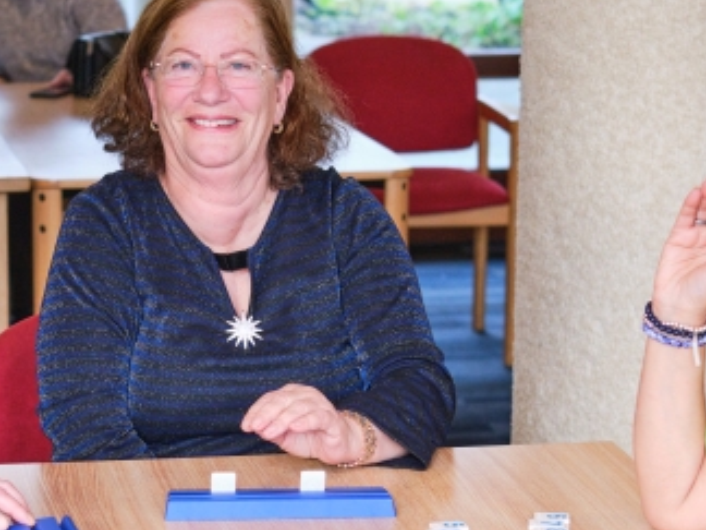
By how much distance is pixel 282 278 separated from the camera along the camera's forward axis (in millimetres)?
3002

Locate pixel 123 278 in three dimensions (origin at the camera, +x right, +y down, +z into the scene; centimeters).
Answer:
(-37, 2, 293)

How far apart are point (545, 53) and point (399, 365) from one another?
1.15m

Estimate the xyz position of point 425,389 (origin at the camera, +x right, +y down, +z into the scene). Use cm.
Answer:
(11, 19, 286)

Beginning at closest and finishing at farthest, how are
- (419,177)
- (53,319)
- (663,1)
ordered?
(53,319)
(663,1)
(419,177)

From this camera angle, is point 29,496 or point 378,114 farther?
point 378,114

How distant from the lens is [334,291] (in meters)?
3.03

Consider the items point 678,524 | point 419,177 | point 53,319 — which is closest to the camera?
point 678,524

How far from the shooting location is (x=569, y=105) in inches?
151

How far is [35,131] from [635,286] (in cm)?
252

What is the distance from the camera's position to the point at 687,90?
12.2 ft

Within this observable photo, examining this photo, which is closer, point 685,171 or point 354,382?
point 354,382

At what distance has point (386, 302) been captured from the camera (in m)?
3.01

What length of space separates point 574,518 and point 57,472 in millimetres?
743

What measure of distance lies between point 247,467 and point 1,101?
403 cm

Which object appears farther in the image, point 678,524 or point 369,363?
point 369,363

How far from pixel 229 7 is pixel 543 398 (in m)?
1.32

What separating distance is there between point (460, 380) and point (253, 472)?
374 centimetres

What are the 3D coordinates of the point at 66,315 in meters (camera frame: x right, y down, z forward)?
(-0.45, 0.08, 2.88)

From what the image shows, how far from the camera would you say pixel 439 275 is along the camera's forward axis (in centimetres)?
802

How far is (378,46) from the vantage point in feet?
22.2

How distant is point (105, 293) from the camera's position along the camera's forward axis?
2904mm

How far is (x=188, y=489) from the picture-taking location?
2.53 m
